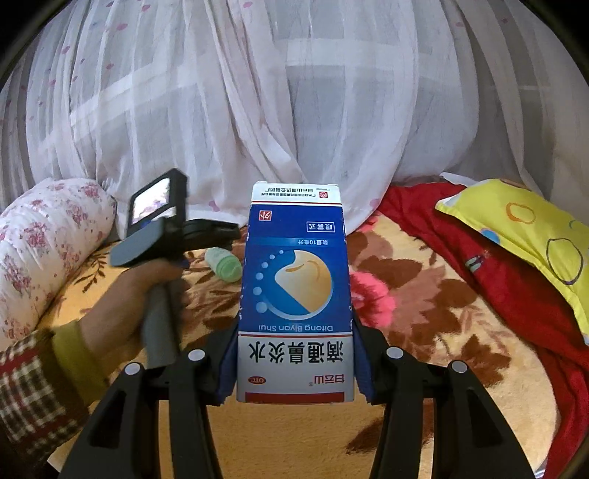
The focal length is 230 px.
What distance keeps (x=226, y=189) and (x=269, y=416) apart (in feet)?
1.507

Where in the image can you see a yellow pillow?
(522, 228)

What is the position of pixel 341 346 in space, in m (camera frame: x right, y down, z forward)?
(0.019, 0.039, 0.090)

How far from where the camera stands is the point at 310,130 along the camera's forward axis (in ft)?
1.518

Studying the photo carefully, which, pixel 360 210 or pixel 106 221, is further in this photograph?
pixel 106 221

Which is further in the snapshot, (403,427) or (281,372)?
(281,372)

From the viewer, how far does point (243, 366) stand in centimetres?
8.6

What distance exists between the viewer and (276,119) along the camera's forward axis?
0.406 meters

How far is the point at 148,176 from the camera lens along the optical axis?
49.4cm

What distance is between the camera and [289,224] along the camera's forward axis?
0.371ft

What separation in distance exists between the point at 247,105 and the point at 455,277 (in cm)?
50.8

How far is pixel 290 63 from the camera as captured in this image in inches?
14.82

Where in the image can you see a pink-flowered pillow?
(40, 243)

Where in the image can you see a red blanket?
[515,294]

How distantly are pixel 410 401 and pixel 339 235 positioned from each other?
82 millimetres

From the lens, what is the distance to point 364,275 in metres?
0.360

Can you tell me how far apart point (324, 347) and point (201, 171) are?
1.730ft

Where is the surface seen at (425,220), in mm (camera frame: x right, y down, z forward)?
(273, -74, 420)

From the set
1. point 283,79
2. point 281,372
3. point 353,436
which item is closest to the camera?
point 281,372

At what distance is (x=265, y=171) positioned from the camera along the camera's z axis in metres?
0.436
